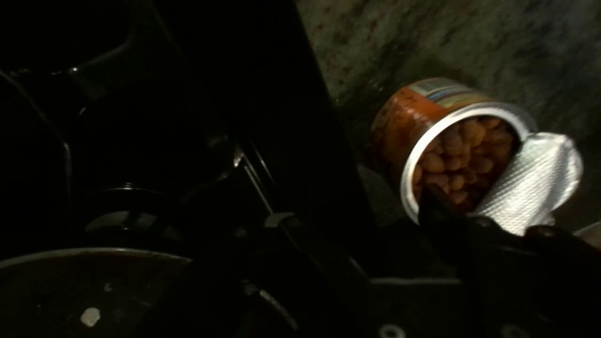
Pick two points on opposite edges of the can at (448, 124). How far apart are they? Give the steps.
True span ≈ 7.3 cm
Edges: (385, 173), (487, 95)
Apparent span = √((487 - 385)² + (173 - 95)²) = 128 px
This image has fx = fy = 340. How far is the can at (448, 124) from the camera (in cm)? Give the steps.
Distance = focal length × true span / apparent span = 340 × 7.3 / 128 = 19.4 cm
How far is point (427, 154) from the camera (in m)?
0.211
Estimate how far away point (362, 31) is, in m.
0.216
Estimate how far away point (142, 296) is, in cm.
20.7
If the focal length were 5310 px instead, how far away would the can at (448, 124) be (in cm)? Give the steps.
Distance = focal length × true span / apparent span = 5310 × 7.3 / 128 = 302.8 cm
